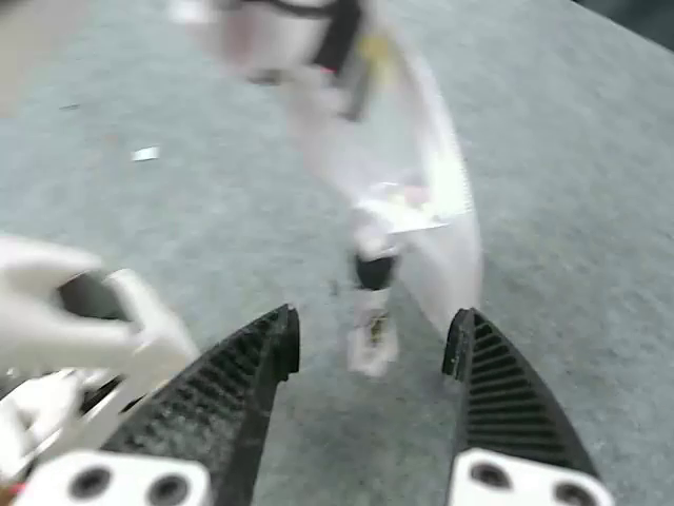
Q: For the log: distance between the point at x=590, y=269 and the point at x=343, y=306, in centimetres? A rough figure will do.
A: 18 centimetres.
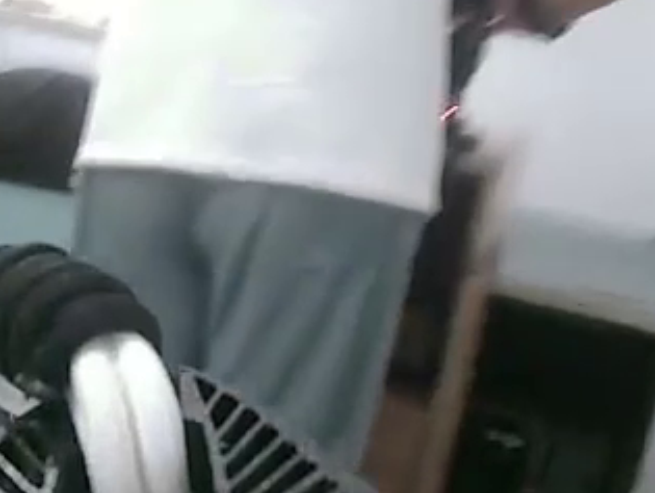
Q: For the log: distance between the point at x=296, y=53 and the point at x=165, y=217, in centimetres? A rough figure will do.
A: 19 centimetres.
